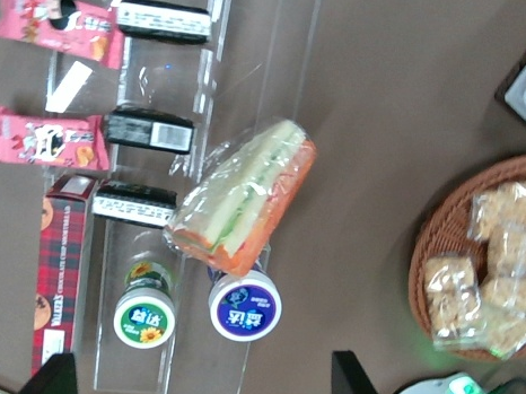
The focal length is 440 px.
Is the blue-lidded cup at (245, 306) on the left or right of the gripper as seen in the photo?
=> Right
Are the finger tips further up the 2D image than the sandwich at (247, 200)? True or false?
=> False
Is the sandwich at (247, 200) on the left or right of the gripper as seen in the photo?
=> Right
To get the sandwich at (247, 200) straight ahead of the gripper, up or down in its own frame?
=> Up
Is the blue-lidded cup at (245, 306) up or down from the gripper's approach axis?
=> Down
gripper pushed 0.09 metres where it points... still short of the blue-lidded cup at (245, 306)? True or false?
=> True
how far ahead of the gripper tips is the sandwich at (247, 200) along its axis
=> Approximately 155 millimetres
